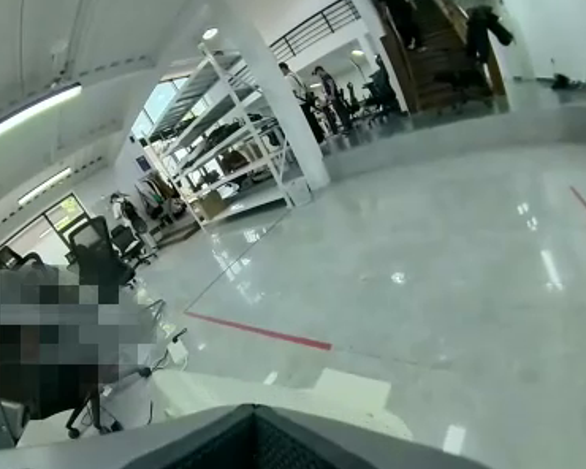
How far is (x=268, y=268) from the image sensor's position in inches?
65.11

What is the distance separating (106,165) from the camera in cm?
535.8

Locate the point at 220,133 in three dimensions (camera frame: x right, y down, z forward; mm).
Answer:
(-858, -1287, 2908)

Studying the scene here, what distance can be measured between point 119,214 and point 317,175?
462.1 cm

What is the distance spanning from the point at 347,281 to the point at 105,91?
4457 mm

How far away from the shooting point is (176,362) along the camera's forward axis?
42.23 inches

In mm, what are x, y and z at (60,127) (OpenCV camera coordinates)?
(-3564, -1987, 2779)

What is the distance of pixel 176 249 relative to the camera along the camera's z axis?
3.973m

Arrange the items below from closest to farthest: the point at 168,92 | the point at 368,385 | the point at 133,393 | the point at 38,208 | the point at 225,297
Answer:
1. the point at 368,385
2. the point at 133,393
3. the point at 225,297
4. the point at 38,208
5. the point at 168,92

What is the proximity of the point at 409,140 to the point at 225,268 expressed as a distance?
217.4cm

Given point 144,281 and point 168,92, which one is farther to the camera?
point 168,92

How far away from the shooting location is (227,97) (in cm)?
247.2

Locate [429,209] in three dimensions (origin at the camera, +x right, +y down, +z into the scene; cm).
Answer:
(83.7, -17.4, 143.0)

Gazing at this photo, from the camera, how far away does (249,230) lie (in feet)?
9.036

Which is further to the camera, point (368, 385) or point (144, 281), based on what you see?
point (144, 281)

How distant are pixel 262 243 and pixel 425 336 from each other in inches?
65.04

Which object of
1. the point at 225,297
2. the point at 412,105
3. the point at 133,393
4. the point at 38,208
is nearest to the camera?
the point at 133,393

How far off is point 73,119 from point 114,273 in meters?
3.367

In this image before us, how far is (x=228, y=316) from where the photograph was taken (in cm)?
130.3

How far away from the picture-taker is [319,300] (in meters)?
1.105

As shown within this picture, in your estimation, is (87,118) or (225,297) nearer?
(225,297)

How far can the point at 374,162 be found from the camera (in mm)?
2665

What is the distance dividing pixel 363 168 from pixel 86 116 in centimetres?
442.7
